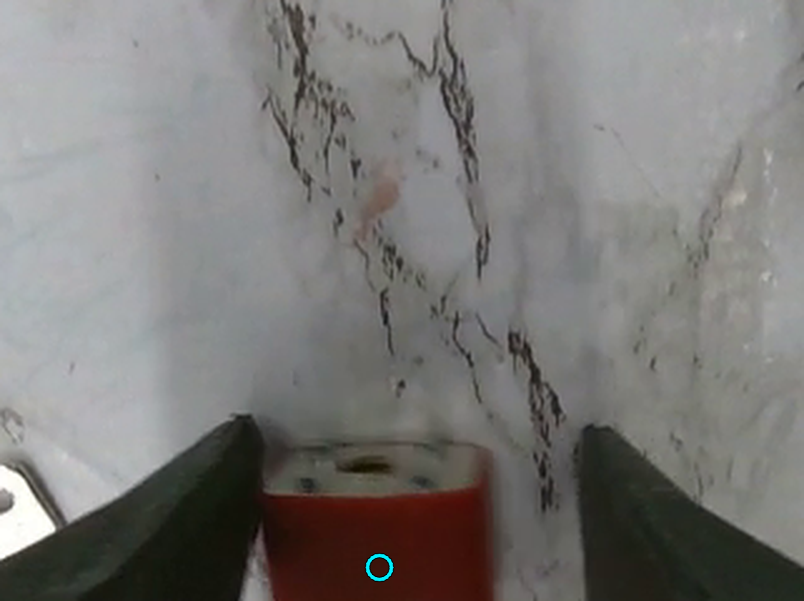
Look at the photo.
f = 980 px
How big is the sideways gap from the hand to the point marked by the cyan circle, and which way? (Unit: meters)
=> 0.005 m left.
